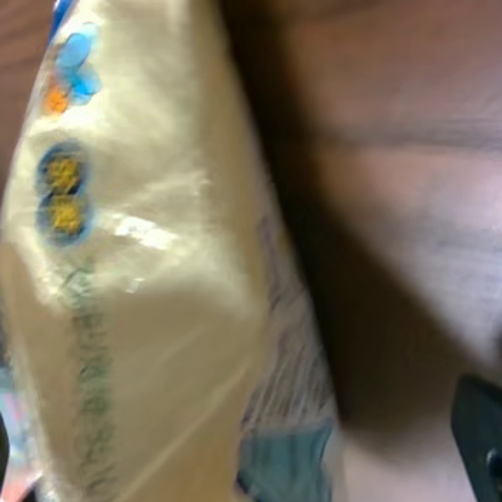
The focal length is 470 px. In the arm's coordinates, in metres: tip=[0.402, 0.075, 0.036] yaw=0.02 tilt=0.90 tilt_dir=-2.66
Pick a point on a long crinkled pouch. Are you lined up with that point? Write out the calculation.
Long crinkled pouch: at (170, 372)
Where the gripper would land if lowered straight down: (363, 297)
Error right in the image ~ -0.014 m
Error up in the image ~ 0.003 m
Image right, in the arm's axes = (cos(yaw), sin(yaw)) = (cos(0.02), sin(0.02)) = (1.000, 0.020)
Image up, in the arm's axes = (-sin(yaw), cos(yaw)) = (-0.020, 1.000)
Move = error right * image right + error up * image up = -0.014 * (1.000, 0.020) + 0.003 * (-0.020, 1.000) = (-0.014, 0.003) m
Goal = tip + move = (0.402, 0.075) + (-0.014, 0.003) = (0.388, 0.078) m
Length of the move = sqrt((-0.014)**2 + 0.003**2) = 0.014 m
Lined up (within 0.02 m)? 0.014 < 0.02, so yes
